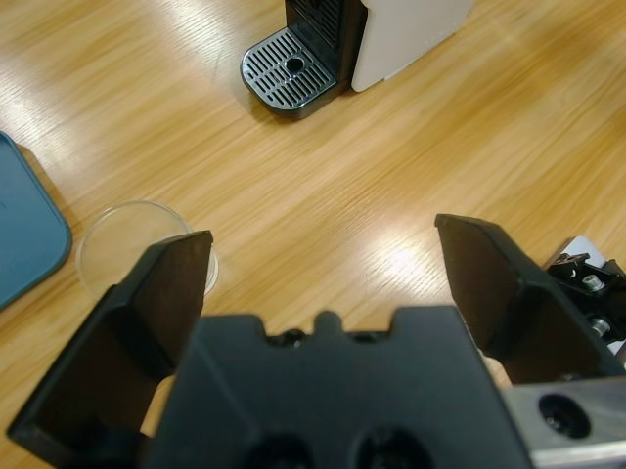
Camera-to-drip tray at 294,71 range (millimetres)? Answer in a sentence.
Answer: It's 295 mm away.
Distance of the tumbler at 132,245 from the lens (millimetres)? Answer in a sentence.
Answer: It's roughly 272 mm from the lens.
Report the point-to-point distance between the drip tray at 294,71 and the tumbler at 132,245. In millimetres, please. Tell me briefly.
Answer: Close to 234 mm.
